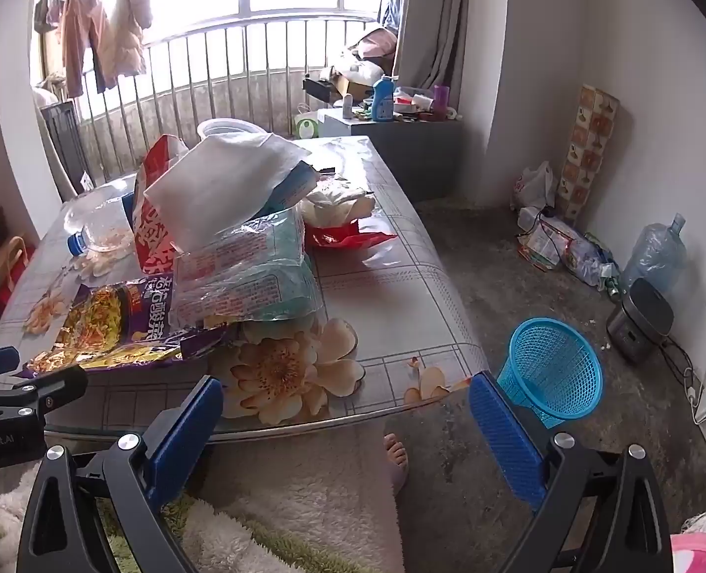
- distance from camera to the point at (416, 273)? Give it in meters.
= 0.29
- How far does the camera sit from the point at (435, 82)? Give it in meters.
= 1.26
- Say which is nearer to the lens: the point at (256, 88) or the point at (106, 403).
= point at (106, 403)
- Next, the distance between the point at (105, 308) and the point at (435, 82). Give it in meters.
= 1.63
- What's the depth to the point at (496, 217)? Give it in meters.
= 1.34
- Depth order question: does the point at (324, 42) come after the point at (105, 308) going away from the camera?
= Yes.
- Distance, the point at (496, 217) to the point at (256, 88)? Give it in meters.
= 1.95
